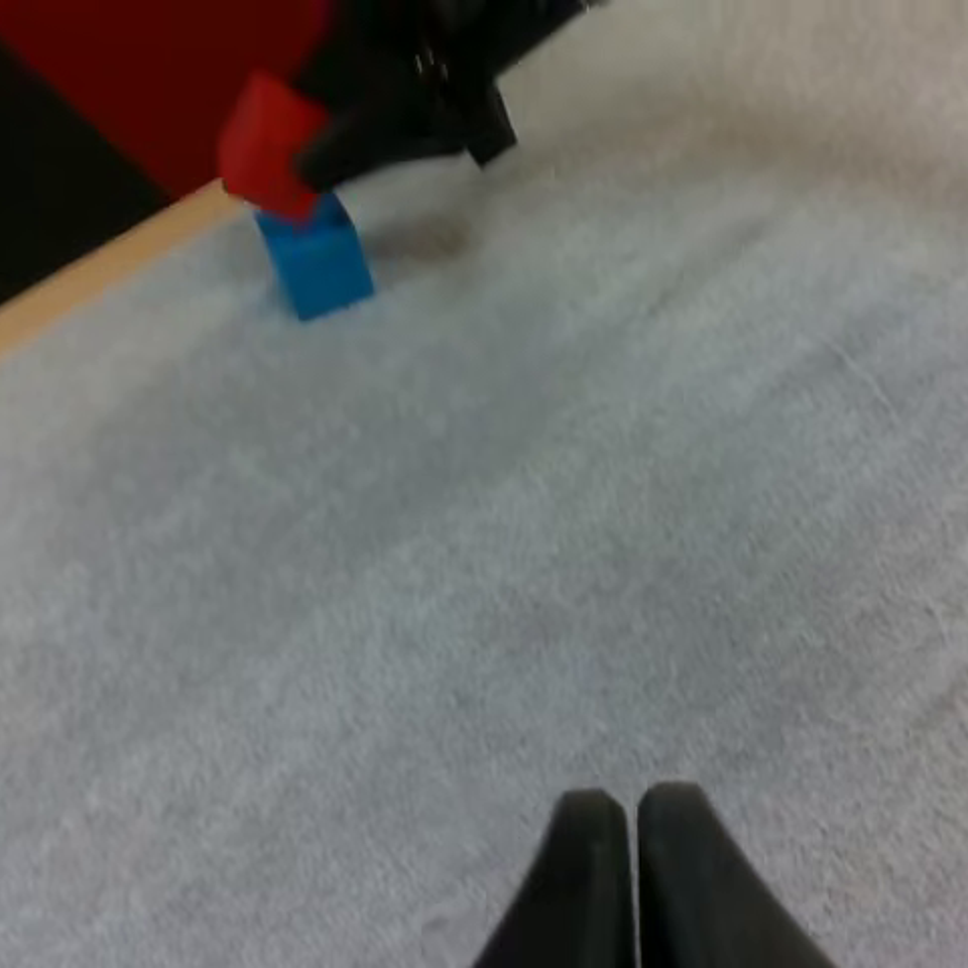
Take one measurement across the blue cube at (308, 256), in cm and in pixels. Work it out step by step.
Actual size: about 3.8 cm
Edge pixels: (278, 268), (357, 239)
Apparent size = sqrt((357 - 278)^2 + (268 - 239)^2) = 84 px
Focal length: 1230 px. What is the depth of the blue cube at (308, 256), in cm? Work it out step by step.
Distance = focal length * actual size / apparent size = 1230 * 3.8 / 84 = 55.6 cm
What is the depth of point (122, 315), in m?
0.60
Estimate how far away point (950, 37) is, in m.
0.68
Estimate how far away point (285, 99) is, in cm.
52.7
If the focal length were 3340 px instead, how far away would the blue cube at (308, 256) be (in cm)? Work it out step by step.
Distance = focal length * actual size / apparent size = 3340 * 3.8 / 84 = 151.1 cm
